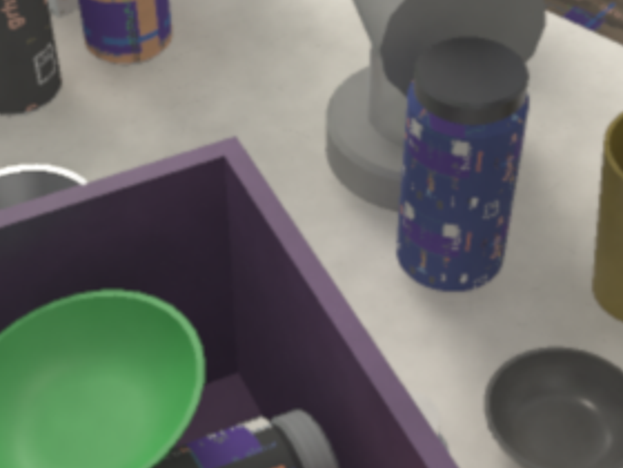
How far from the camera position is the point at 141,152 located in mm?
873

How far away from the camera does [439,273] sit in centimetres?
76.5

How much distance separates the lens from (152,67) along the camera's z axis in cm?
93.9

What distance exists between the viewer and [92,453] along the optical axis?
0.545m

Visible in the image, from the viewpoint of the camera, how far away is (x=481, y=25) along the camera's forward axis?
2.426ft

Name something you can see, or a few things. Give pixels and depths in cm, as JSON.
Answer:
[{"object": "bowl", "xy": [74, 402], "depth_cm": 56.8}]

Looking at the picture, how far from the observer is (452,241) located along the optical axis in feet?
2.443
